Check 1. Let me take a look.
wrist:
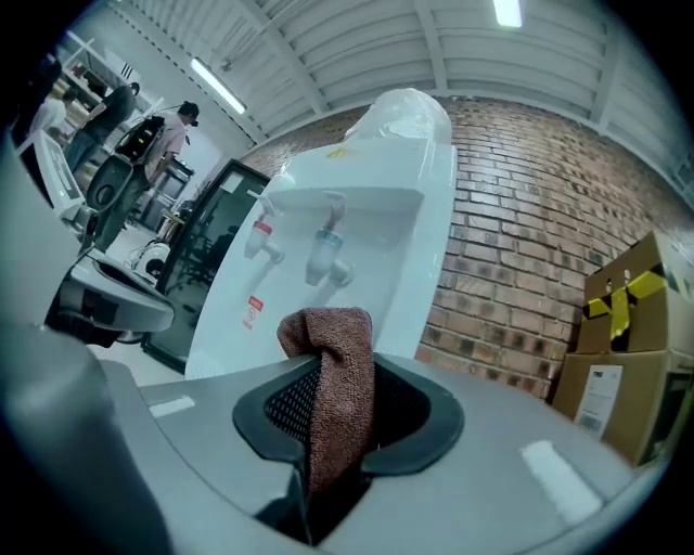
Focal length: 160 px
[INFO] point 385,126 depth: 0.260m
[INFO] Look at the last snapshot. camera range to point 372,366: 0.082m
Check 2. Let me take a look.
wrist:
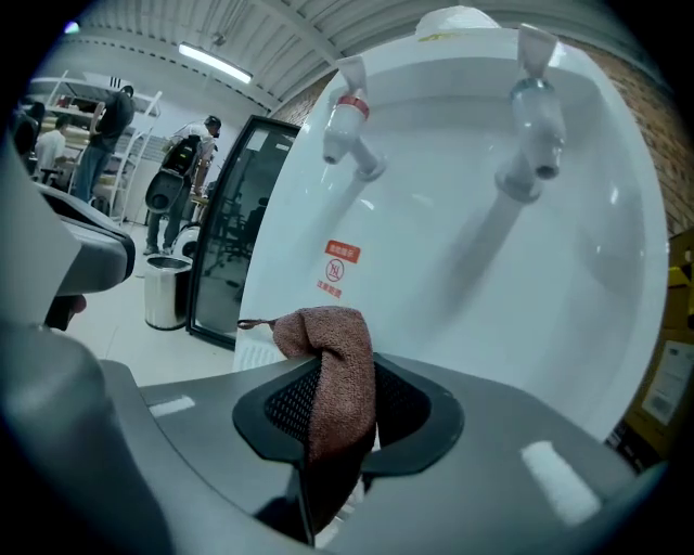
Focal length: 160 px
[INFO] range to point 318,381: 0.082m
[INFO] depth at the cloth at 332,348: 0.089m
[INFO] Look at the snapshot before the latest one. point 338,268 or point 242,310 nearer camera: Point 338,268
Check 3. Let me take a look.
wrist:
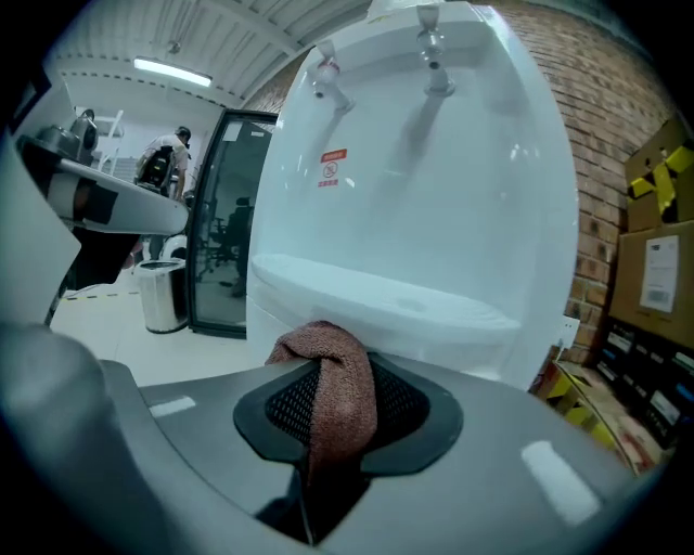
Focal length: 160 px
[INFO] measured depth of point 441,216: 0.107m
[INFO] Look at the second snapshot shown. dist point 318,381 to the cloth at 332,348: 0.021m
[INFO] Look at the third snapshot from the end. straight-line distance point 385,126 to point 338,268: 0.315m
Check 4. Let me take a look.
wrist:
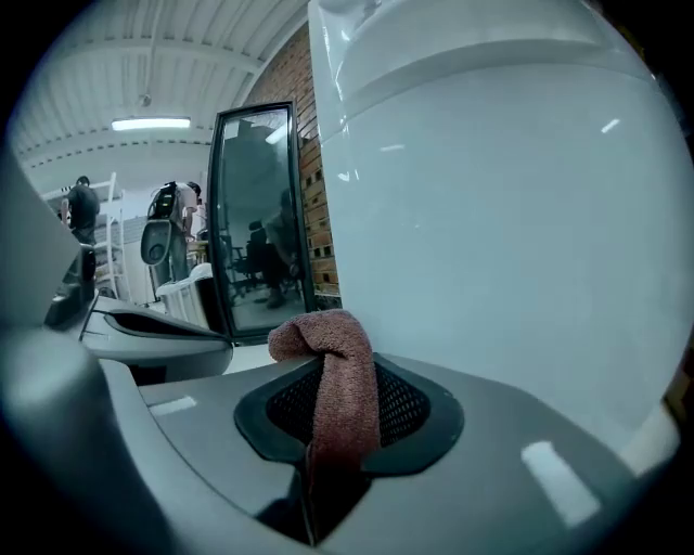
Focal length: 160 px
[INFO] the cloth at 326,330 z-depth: 0.097m
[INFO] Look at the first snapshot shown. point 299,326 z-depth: 0.105m
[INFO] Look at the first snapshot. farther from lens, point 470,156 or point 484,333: Point 470,156
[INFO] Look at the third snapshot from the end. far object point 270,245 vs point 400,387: Point 270,245
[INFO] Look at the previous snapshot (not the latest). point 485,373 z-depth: 0.081m
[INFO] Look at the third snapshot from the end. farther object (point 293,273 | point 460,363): Point 293,273
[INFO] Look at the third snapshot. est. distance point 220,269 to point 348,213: 0.703m
